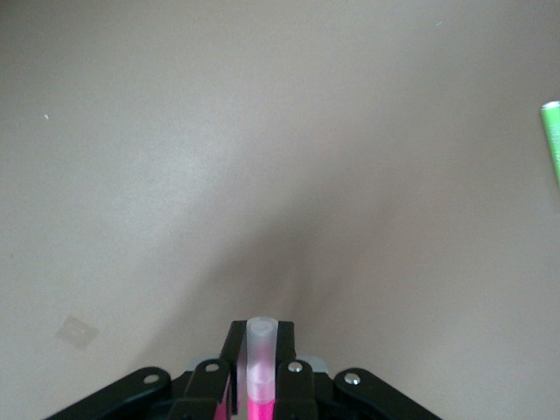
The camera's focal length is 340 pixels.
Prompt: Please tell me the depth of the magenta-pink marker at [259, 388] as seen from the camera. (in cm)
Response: About 15.6 cm

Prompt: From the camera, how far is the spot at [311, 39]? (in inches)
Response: About 12.2 in

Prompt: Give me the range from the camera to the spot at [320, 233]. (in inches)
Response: About 12.8 in

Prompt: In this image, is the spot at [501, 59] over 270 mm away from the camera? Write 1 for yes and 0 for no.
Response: 1

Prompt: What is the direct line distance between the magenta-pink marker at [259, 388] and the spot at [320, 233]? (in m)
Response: About 0.187 m

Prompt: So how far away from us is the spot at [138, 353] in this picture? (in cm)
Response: About 31.1 cm

